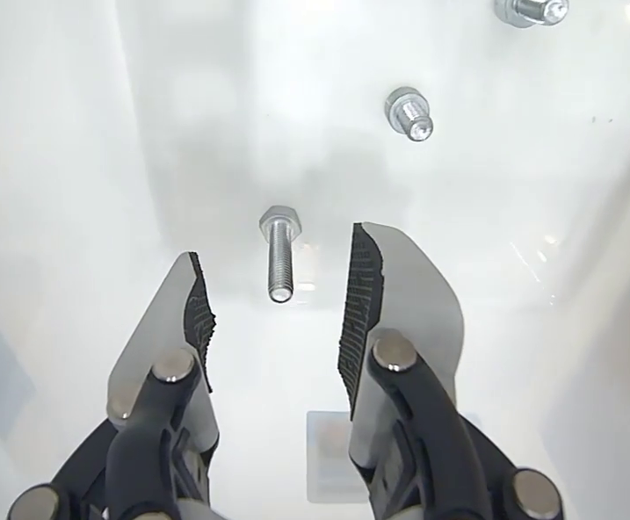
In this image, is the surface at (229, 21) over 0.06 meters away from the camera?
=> Yes
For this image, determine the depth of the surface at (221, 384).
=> 0.219 meters.
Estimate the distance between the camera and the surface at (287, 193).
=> Roughly 0.151 meters.
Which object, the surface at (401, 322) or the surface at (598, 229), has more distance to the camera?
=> The farther one is the surface at (598, 229).
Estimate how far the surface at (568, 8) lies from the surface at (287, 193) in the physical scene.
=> Roughly 0.102 meters in a straight line.
